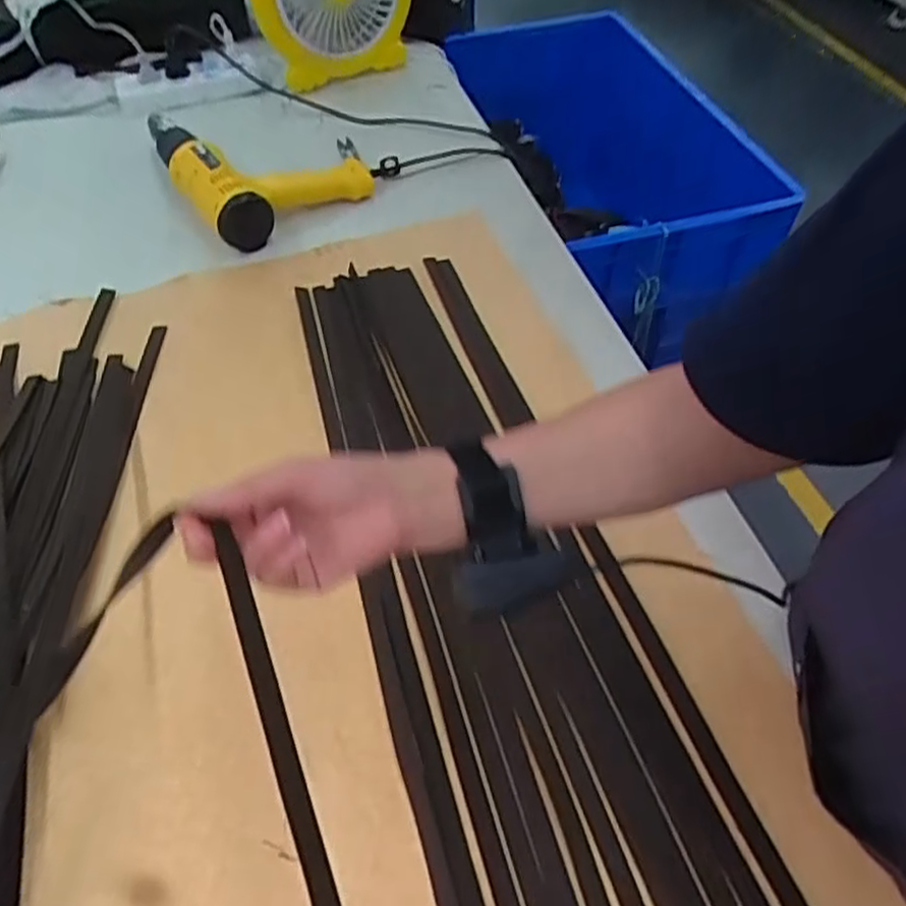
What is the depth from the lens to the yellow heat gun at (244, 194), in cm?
91.0
